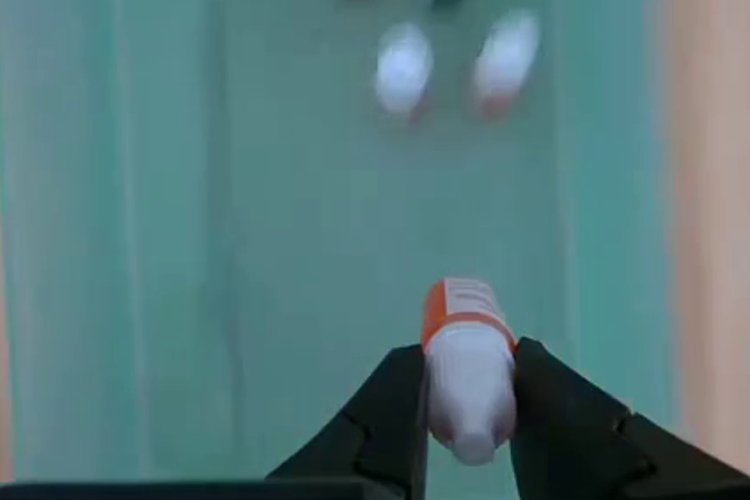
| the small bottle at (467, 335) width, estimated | 1.3 cm |
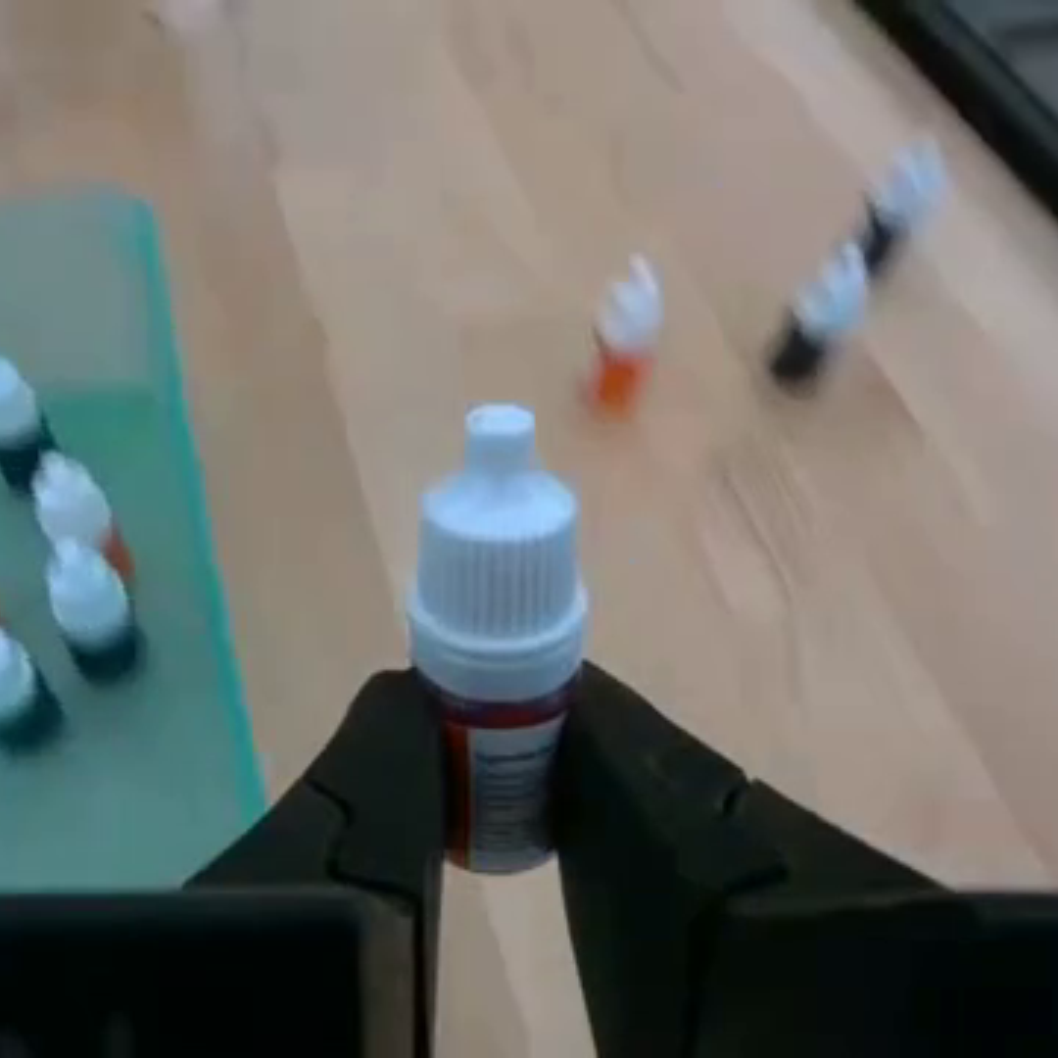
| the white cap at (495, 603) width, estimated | 1.5 cm |
